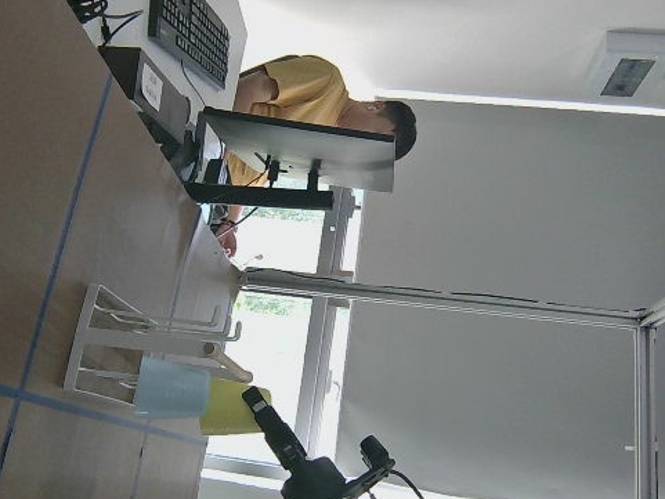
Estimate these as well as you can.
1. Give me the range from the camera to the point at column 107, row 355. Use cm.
The point at column 107, row 355 sits about 84.7 cm away.
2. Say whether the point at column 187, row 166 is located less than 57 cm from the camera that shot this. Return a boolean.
false
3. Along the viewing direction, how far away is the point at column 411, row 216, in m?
The camera is 2.809 m from the point at column 411, row 216.
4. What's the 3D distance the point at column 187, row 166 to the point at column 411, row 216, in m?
Estimated: 1.658 m.
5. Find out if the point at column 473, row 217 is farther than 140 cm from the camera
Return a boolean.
true
